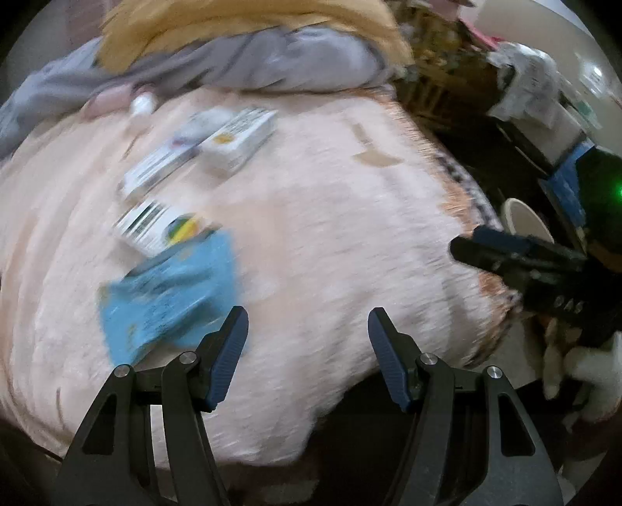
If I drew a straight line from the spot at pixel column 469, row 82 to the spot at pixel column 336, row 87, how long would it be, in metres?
1.086 m
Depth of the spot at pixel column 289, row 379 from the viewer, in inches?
6.1 in
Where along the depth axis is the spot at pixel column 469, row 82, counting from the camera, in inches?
31.5 in
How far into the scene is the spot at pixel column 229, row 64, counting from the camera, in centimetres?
31.4 cm
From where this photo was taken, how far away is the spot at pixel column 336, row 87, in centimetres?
37.3 cm
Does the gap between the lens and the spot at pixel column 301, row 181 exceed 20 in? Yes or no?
no
